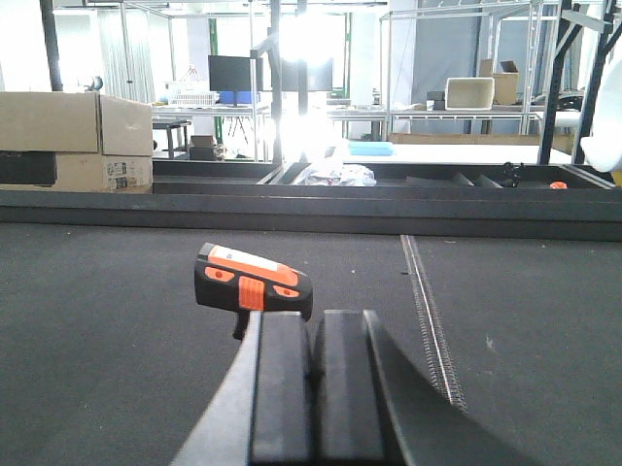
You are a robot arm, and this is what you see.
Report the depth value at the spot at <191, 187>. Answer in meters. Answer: 1.346 meters, roughly.
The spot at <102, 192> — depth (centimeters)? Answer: It's roughly 108.2 centimeters from the lens.
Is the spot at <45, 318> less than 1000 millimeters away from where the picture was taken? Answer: yes
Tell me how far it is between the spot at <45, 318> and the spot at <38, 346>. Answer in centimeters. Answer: The distance is about 7.9 centimeters.
